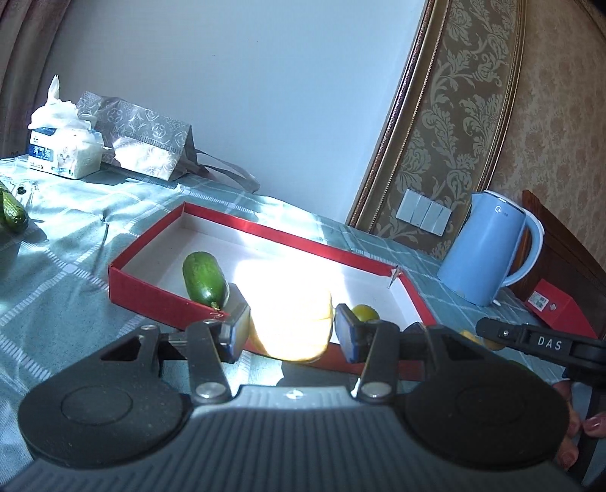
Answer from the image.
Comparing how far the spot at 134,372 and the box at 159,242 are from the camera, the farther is the box at 159,242.
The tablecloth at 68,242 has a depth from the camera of 0.222m.
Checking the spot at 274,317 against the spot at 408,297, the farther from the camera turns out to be the spot at 408,297.
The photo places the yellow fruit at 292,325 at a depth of 0.132m.
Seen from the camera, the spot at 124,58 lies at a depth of 0.647m.
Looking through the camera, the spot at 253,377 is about 0.181m away.
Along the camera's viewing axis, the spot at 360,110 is 0.703m out.
